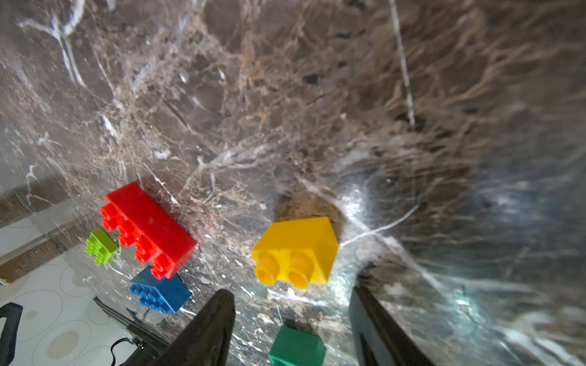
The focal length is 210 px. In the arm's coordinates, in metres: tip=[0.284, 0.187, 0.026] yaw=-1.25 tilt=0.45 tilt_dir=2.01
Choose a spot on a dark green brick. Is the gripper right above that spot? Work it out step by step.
Dark green brick: at (296, 347)
Going straight down, the gripper lands at: (308, 268)
Offset right in the picture ≈ -0.002 m
Offset up in the picture ≈ -0.064 m
Picture right, in the arm's axes = (cos(yaw), sin(yaw)) = (cos(-1.25), sin(-1.25)) = (0.315, -0.949)
Picture up, in the arm's axes = (-sin(yaw), cos(yaw)) = (0.949, 0.315)
Move = offset right × picture right + offset up × picture up = -0.002 × (0.315, -0.949) + (-0.064) × (0.949, 0.315) = (-0.061, -0.018) m
Target = tip + move = (0.284, 0.187) + (-0.061, -0.018) = (0.223, 0.169) m
Length of the move = √((-0.061)² + (-0.018)²) = 0.064 m
Lined up (within 0.02 m)? 0.064 ≥ 0.02, so no
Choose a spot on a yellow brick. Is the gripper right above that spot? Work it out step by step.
Yellow brick: at (296, 250)
Going straight down, the gripper lands at: (308, 268)
Offset right in the picture ≈ 0.001 m
Offset up in the picture ≈ 0.029 m
Picture right, in the arm's axes = (cos(yaw), sin(yaw)) = (cos(-1.25), sin(-1.25)) = (0.315, -0.949)
Picture up, in the arm's axes = (-sin(yaw), cos(yaw)) = (0.949, 0.315)
Move = offset right × picture right + offset up × picture up = 0.001 × (0.315, -0.949) + 0.029 × (0.949, 0.315) = (0.028, 0.008) m
Target = tip + move = (0.284, 0.187) + (0.028, 0.008) = (0.312, 0.195) m
Length of the move = √(0.028² + 0.008²) = 0.029 m
Lined up (within 0.02 m)? 0.029 ≥ 0.02, so no
